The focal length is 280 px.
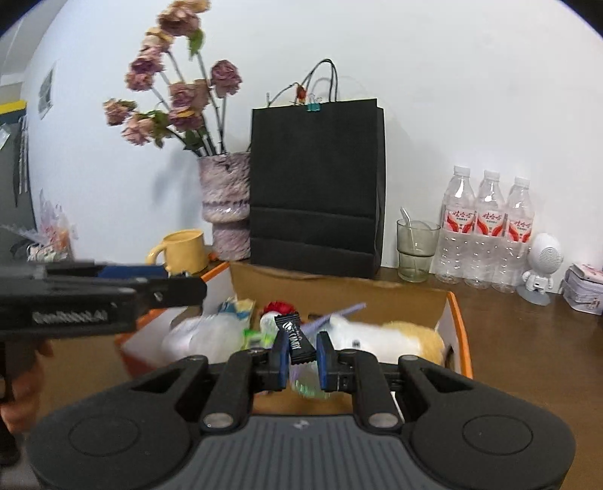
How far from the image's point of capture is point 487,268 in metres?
0.464

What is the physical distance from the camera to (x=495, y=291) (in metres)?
0.468

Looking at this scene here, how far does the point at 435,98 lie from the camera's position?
424mm

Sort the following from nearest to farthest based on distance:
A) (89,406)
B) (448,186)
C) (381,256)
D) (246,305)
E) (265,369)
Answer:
(89,406) < (265,369) < (246,305) < (448,186) < (381,256)

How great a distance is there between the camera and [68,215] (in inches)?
47.71

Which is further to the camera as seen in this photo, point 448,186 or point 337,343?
point 448,186

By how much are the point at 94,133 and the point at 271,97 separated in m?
0.921

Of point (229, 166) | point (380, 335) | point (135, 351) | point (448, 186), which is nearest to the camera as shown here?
point (380, 335)

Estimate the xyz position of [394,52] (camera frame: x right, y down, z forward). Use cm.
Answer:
(18.2, -43.6, 41.3)

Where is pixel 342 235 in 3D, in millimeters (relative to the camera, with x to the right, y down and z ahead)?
(69, -62, 489)

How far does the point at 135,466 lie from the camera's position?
3.5cm

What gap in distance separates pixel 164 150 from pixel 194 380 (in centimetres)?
87.1

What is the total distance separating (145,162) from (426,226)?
86.6cm

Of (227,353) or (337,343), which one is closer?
(337,343)

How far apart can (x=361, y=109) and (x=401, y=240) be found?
247mm

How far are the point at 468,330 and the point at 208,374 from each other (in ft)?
1.303

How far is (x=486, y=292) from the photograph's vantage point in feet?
1.539

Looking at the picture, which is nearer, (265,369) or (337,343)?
(265,369)

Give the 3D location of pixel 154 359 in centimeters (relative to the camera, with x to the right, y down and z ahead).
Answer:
(-17.5, 10.4, 28.5)

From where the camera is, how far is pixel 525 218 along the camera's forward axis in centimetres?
38.9

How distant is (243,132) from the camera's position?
61.4 centimetres

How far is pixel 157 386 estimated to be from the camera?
71 millimetres

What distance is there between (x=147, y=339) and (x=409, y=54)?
2.131 feet
